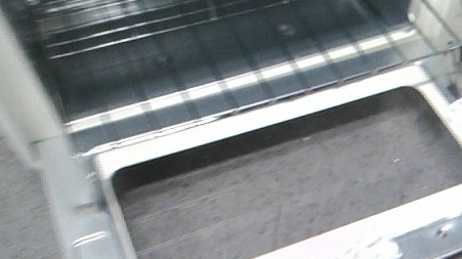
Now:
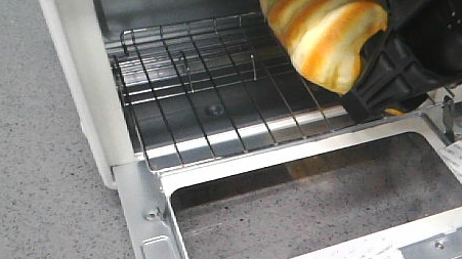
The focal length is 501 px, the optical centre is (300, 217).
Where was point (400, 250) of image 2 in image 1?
[394, 241]
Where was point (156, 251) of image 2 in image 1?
[91, 252]
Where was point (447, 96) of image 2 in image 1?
[449, 41]
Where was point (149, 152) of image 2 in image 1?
[80, 121]
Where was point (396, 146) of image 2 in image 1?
[388, 103]
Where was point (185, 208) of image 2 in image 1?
[135, 187]
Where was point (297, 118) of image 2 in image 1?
[264, 72]
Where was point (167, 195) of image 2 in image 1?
[105, 178]
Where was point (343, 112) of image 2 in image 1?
[322, 62]
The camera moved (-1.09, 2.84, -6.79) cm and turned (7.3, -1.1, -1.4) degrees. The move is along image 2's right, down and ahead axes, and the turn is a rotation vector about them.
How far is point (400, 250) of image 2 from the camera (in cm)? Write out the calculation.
Same point in image 1: (394, 241)
Lens distortion: small
With the camera's turn undone = (394, 241) rotated by (-7.3, 1.1, 1.4) degrees = (404, 308)
Parallax in y = 308 − 250 = 58 px
Pixels from centre = 308 − 217 = 91 px
Depth = (focal length × move down − pixels from centre × move ahead) ÷ parallax = (501 × 2.84 − 91 × (-6.79)) ÷ 58 = (1422.84 − (-617.89)) ÷ 58 = 2040.73 ÷ 58 = 35.2 cm
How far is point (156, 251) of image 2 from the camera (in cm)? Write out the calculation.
Same point in image 1: (91, 252)
Lens distortion: small
With the camera's turn undone = (91, 252) rotated by (-7.3, 1.1, 1.4) degrees = (97, 311)
Parallax in y = 311 − 251 = 60 px
Pixels from centre = 311 − 217 = 94 px
Depth = (focal length × move down − pixels from centre × move ahead) ÷ parallax = (501 × 2.84 − 94 × (-6.79)) ÷ 60 = (1422.84 − (-638.26)) ÷ 60 = 2061.1 ÷ 60 = 34.4 cm
